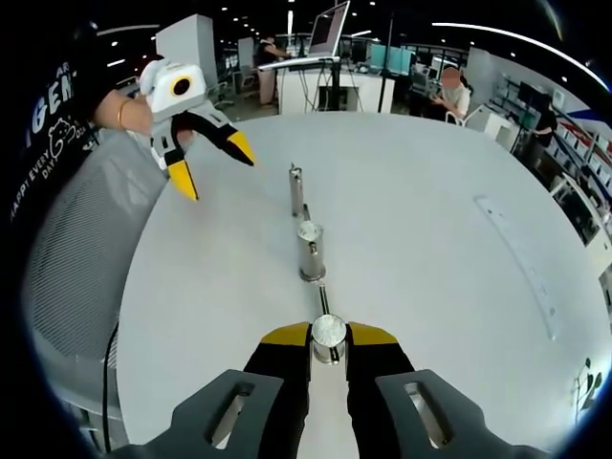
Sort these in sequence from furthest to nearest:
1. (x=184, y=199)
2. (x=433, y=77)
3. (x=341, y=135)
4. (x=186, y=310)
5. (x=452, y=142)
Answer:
(x=433, y=77) → (x=452, y=142) → (x=341, y=135) → (x=184, y=199) → (x=186, y=310)

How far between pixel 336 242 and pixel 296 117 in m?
0.449

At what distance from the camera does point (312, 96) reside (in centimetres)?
163.9

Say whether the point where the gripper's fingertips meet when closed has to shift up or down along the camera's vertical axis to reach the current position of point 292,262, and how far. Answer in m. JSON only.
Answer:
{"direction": "up", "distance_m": 0.031}

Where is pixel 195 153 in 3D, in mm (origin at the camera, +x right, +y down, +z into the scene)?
(-289, -186, 384)

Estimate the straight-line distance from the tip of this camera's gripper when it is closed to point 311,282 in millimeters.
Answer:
70

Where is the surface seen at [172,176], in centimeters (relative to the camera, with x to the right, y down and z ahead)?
(-14.9, -5.8, 16.1)

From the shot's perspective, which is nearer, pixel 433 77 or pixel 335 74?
pixel 335 74

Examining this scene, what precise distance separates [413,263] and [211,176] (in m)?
0.344

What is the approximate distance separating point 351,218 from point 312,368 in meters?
0.176

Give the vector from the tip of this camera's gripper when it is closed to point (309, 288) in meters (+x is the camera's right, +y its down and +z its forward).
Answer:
(-0.013, -0.008, 0.064)

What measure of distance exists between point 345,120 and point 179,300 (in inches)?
21.31

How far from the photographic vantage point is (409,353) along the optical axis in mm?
145

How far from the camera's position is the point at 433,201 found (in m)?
0.278

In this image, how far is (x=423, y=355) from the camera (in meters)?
0.142

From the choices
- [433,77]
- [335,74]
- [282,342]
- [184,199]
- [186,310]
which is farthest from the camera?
[433,77]

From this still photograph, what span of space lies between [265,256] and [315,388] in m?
0.142

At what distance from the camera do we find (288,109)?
172.6 centimetres

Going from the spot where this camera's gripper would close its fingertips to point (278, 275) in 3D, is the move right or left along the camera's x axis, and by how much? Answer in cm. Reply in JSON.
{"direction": "left", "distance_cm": 4.4}

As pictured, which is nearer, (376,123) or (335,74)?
(376,123)

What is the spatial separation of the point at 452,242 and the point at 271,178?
0.925ft

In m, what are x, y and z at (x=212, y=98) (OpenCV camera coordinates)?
(-2.121, -2.672, 2.967)

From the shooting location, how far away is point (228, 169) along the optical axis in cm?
32.6

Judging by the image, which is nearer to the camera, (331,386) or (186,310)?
(331,386)

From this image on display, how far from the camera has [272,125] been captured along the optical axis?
462 millimetres

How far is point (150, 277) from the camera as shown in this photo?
18.3 cm

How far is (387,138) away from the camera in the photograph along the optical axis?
0.423 metres
